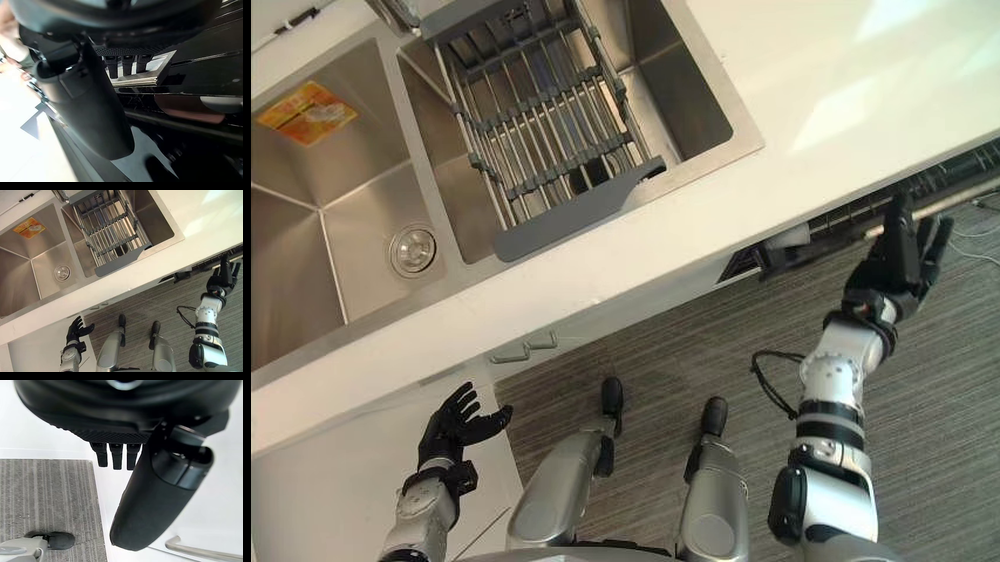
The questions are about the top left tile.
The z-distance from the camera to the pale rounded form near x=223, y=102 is 117 mm.
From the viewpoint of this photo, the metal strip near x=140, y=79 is 123 mm away.
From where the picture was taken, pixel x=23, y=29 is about 137 mm away.
